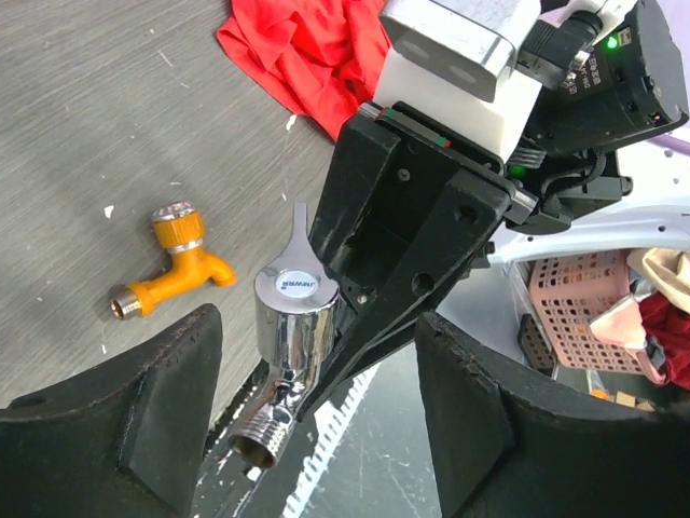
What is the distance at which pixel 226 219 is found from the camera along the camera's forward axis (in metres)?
0.434

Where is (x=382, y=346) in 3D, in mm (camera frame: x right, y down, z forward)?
(18, 43, 227)

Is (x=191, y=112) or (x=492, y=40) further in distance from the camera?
(x=191, y=112)

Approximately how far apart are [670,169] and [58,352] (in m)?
0.426

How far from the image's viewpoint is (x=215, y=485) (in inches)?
15.38

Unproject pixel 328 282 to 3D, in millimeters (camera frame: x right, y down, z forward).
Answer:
(-6, 8, 160)

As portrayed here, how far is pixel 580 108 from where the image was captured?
0.208 m

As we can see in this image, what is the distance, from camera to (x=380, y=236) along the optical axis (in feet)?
0.694

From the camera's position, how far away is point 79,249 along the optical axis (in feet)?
1.097

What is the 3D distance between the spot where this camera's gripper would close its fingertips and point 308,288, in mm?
12

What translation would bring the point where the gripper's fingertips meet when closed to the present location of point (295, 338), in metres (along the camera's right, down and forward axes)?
(-0.007, 0.007, 0.004)

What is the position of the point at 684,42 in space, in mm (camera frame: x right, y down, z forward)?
(401, -256, 568)

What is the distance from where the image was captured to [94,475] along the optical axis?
0.214 ft

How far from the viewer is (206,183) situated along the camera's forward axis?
0.423 metres

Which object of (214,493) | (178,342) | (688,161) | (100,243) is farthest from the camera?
(214,493)

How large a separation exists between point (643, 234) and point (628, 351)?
0.520m

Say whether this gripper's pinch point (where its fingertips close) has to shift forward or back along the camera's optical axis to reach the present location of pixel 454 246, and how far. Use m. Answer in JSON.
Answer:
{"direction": "forward", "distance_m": 0.025}

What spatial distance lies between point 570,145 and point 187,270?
0.285 meters

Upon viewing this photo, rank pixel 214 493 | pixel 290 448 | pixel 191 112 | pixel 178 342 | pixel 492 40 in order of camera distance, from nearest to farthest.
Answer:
pixel 178 342 < pixel 492 40 < pixel 214 493 < pixel 191 112 < pixel 290 448

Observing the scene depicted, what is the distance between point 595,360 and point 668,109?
0.828 metres

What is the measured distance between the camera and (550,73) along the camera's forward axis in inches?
5.54

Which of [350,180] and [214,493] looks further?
[214,493]

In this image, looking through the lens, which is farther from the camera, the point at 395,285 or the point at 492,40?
the point at 395,285

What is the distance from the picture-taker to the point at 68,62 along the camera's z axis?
345 millimetres

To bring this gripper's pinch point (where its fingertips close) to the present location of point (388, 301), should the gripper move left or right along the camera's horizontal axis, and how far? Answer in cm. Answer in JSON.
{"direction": "right", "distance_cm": 2.7}

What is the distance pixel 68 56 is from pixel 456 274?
342mm

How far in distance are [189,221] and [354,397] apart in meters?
0.281
